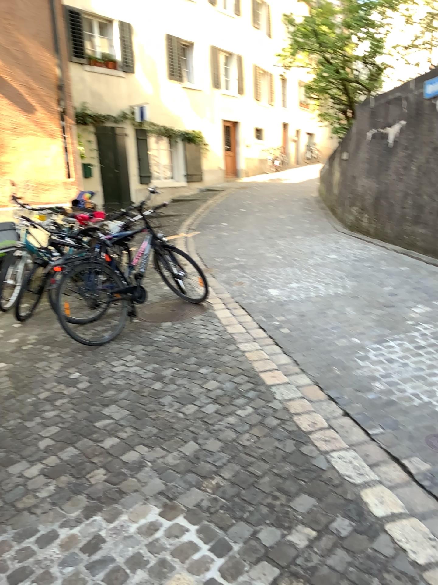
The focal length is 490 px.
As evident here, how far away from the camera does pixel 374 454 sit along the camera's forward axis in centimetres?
229

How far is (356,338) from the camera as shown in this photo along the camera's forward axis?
3.78 meters

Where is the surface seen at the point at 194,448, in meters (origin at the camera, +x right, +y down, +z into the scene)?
(-0.13, 0.79, 2.45)

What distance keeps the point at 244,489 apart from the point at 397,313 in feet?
8.96

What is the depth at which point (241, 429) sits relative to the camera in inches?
101

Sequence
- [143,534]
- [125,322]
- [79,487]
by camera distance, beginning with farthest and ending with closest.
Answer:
1. [125,322]
2. [79,487]
3. [143,534]

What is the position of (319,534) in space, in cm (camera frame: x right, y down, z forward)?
(37, 91, 181)

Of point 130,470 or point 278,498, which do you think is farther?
point 130,470

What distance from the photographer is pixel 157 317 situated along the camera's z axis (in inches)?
181

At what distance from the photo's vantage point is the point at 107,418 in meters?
2.85

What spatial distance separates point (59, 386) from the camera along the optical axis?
3.38m

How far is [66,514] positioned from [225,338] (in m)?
2.06

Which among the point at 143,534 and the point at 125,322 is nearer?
the point at 143,534

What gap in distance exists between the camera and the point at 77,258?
4.14m

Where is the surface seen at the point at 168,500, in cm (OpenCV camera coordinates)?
(-22, 90, 209)

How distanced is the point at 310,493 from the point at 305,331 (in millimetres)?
2055

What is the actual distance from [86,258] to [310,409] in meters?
2.37

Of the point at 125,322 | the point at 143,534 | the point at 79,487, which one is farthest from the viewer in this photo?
the point at 125,322

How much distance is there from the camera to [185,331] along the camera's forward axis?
4188mm

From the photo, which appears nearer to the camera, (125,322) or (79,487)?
(79,487)

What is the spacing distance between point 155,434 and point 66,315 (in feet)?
5.59

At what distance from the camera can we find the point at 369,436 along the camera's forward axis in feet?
8.00

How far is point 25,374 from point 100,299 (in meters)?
0.86
